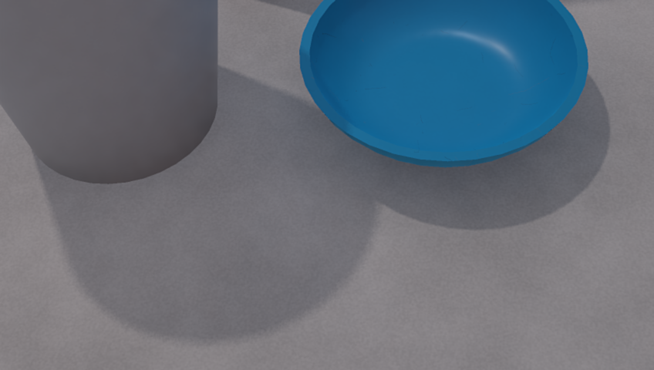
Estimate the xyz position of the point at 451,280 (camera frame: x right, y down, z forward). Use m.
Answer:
(0.033, 0.025, 0.249)

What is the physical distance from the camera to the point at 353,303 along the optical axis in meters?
0.246

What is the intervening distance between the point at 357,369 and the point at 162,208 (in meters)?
0.074

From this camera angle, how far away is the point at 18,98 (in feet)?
0.793

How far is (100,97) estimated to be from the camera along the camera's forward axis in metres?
0.238

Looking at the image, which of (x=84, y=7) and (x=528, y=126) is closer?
(x=84, y=7)

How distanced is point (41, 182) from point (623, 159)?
0.167 metres

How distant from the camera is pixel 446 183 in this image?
0.269 m

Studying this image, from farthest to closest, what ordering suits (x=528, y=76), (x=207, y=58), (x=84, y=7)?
(x=528, y=76)
(x=207, y=58)
(x=84, y=7)

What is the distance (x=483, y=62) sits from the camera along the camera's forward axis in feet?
0.955

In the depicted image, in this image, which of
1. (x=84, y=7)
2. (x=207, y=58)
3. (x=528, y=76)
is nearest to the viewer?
(x=84, y=7)

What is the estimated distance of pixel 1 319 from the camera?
247 mm

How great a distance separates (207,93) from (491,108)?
83 millimetres

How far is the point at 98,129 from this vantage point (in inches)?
9.82

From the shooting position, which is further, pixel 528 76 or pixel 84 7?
pixel 528 76

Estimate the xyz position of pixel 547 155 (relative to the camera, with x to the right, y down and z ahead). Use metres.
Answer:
(0.063, -0.009, 0.273)

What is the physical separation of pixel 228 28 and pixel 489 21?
0.275 feet

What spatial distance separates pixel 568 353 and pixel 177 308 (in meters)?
0.099

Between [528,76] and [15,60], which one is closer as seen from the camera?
[15,60]

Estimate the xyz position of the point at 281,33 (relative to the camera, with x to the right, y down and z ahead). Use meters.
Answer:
(-0.015, -0.049, 0.309)

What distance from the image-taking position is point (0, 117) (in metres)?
0.291

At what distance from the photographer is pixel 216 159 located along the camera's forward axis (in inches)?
10.92
